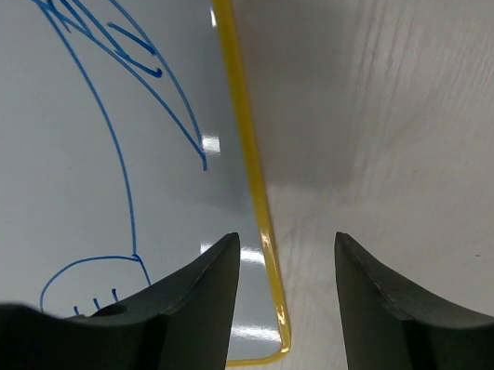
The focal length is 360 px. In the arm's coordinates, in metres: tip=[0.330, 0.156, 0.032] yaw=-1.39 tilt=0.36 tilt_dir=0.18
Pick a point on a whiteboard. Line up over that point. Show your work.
Whiteboard: at (121, 175)
Spot straight below the gripper: (285, 212)
Offset right in the picture ≈ -0.072 m
Offset up in the picture ≈ 0.021 m
Picture right, in the arm's axes = (cos(yaw), sin(yaw)) = (cos(-1.39), sin(-1.39)) = (0.180, -0.984)
Picture up, in the arm's axes = (-sin(yaw), cos(yaw)) = (0.984, 0.180)
Move = offset right × picture right + offset up × picture up = -0.072 × (0.180, -0.984) + 0.021 × (0.984, 0.180) = (0.008, 0.075) m
Target = tip + move = (0.330, 0.156) + (0.008, 0.075) = (0.338, 0.231) m
Distance to move = √(0.008² + 0.075²) = 0.075 m
Lined up before moving (within 0.02 m)? 0.075 ≥ 0.02, so no
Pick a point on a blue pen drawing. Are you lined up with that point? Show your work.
Blue pen drawing: at (79, 19)
Spot straight below the gripper: (285, 212)
Offset right in the picture ≈ -0.072 m
Offset up in the picture ≈ 0.083 m
Picture right, in the arm's axes = (cos(yaw), sin(yaw)) = (cos(-1.39), sin(-1.39)) = (0.180, -0.984)
Picture up, in the arm's axes = (-sin(yaw), cos(yaw)) = (0.984, 0.180)
Move = offset right × picture right + offset up × picture up = -0.072 × (0.180, -0.984) + 0.083 × (0.984, 0.180) = (0.069, 0.086) m
Target = tip + move = (0.330, 0.156) + (0.069, 0.086) = (0.399, 0.242) m
Distance to move = √(0.069² + 0.086²) = 0.110 m
Lined up (within 0.02 m)? 0.110 ≥ 0.02, so no
